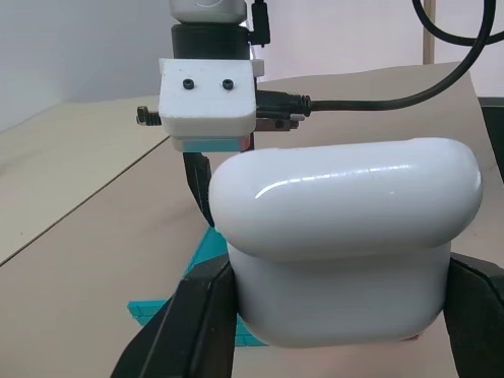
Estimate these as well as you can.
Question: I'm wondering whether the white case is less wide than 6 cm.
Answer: Yes.

